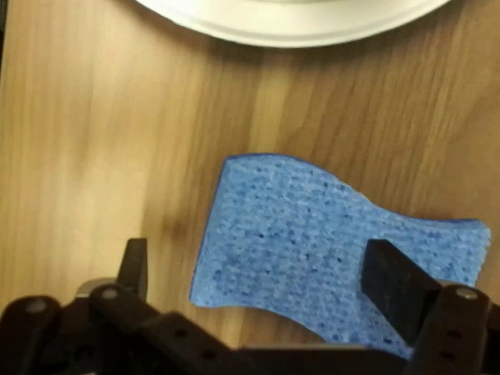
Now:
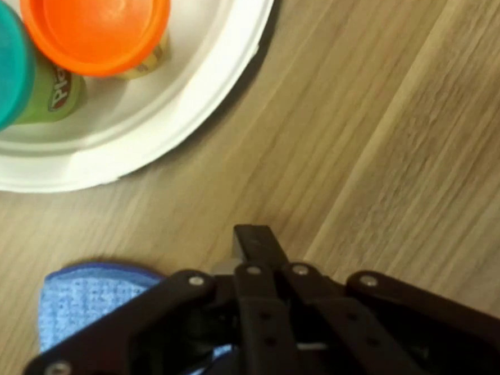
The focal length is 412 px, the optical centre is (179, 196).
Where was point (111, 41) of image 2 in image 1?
out of view
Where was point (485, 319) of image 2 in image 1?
on the gripper
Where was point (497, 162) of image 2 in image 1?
out of view
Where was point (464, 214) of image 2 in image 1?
out of view
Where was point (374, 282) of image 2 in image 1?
on the gripper
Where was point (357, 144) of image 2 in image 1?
out of view
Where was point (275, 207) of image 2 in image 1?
out of view
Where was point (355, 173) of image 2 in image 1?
out of view
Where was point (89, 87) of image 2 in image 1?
out of view
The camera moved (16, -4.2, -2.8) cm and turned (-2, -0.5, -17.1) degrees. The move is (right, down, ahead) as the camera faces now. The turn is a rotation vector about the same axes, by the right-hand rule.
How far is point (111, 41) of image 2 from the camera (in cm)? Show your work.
Match in image 1: out of view, so can't triangulate
Depth ≈ 13.8 cm
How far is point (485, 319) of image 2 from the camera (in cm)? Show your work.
Match in image 1: it moves with the camera, so can't triangulate
Depth ≈ 10.4 cm
